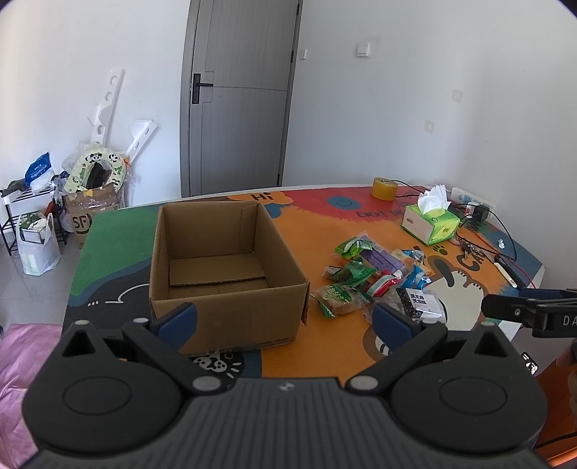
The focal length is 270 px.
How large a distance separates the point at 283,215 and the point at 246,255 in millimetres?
198

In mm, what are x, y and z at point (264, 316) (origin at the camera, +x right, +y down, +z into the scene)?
(-22, 74, 260)

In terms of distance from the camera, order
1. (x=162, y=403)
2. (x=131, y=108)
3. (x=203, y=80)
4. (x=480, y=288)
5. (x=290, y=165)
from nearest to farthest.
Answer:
(x=162, y=403)
(x=480, y=288)
(x=131, y=108)
(x=203, y=80)
(x=290, y=165)

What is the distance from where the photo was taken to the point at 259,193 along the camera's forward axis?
2.336 feet

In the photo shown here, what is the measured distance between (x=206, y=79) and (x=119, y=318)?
187.0 centimetres

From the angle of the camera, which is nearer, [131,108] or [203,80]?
[131,108]

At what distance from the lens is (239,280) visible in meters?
0.394

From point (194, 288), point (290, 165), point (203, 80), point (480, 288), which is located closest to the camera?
point (194, 288)

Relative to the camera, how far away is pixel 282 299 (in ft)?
0.841

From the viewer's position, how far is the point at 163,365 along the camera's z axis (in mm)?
64

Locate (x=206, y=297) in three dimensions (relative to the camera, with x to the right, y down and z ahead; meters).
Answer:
(-0.070, 0.049, 0.227)

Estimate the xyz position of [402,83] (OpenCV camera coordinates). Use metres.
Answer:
(0.551, -0.749, 1.025)

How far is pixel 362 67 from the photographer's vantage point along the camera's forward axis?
1.221m

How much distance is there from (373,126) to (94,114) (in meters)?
1.764

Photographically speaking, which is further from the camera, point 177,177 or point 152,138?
point 177,177

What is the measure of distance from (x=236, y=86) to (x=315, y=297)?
1.899 metres

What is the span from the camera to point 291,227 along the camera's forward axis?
56.9cm

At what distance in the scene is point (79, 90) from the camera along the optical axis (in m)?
1.204

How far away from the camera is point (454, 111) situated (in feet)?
2.743

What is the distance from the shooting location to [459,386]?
0.050 metres

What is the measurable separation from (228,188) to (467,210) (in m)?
1.816

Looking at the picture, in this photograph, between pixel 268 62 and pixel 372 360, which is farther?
pixel 268 62

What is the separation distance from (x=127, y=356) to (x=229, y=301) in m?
0.158
